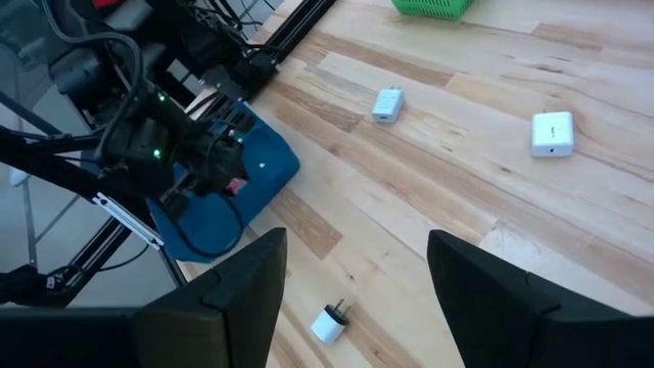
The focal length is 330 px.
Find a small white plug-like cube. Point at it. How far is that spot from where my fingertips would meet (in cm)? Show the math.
Where the fingertips would meet: at (359, 242), depth ≈ 10.9 cm
Small white plug-like cube: at (553, 124), depth ≈ 37.6 cm
Ahead = object depth - fingertip depth = 37.6 - 10.9 = 26.7 cm
Right of the fingertips ≈ 24.8 cm
Down from the fingertips ≈ -8.9 cm
Distance = √(ahead² + right² + down²) = √(26.7² + 24.8² + (-8.9)²) = 37.5 cm
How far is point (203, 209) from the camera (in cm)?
59.7
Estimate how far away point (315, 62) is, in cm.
67.7
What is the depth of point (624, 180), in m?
0.344
